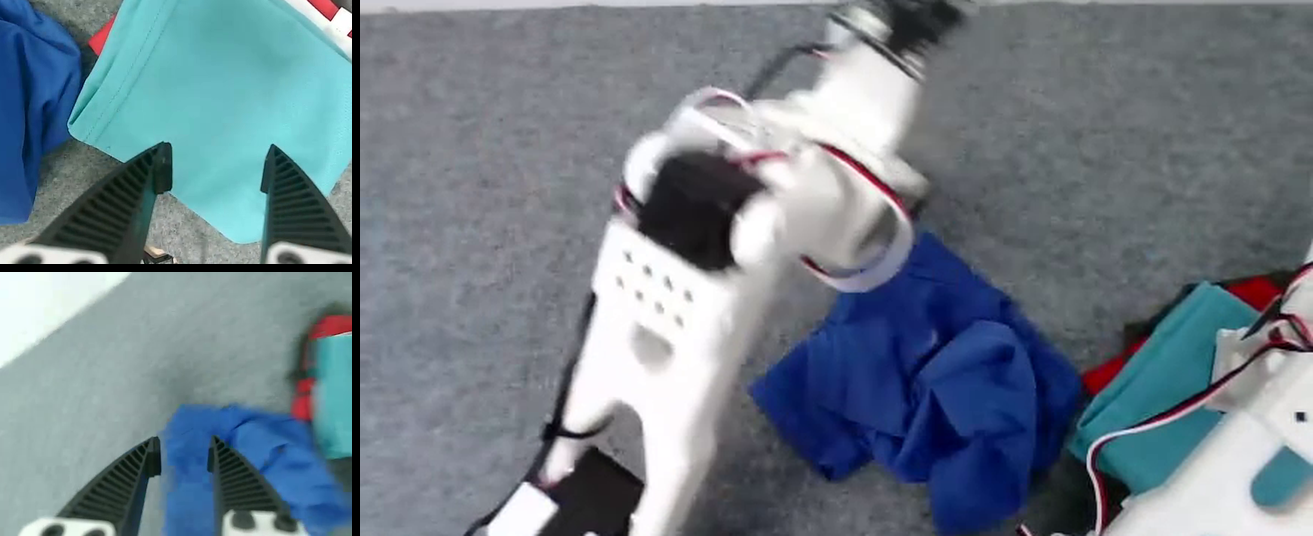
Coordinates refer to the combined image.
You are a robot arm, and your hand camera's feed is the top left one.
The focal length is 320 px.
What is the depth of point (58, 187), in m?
0.261
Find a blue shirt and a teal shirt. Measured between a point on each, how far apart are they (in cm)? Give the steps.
Blue shirt: at (11, 92), depth ≈ 19.6 cm
Teal shirt: at (245, 87), depth ≈ 18.8 cm
Gap across the image ≈ 14.2 cm
Depth gap = 19.6 − 18.8 = 0.8 cm
Distance = √(gap across the image² + depth gap²) = √(14.2² + 0.8²) = 14.2 cm
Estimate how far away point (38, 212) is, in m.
0.263
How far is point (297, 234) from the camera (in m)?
0.084
